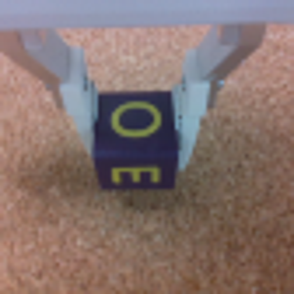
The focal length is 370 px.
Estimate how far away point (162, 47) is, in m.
0.255
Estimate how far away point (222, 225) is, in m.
0.188
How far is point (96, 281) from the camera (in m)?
0.174
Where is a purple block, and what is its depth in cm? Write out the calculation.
Location: (134, 141)
Edge pixels: (136, 92), (136, 187)
Size in the image = 187 - 92 = 95 px
Physical size ≈ 4.5 cm
Distance from the camera = focal length × physical size / size in the image = 370 × 4.5 / 95 = 17.5 cm
